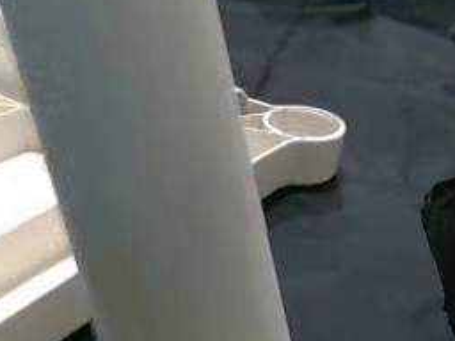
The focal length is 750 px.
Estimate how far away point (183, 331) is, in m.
0.117
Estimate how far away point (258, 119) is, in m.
0.509
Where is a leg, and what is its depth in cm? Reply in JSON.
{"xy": [132, 166], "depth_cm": 11.0}
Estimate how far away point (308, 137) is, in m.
0.477
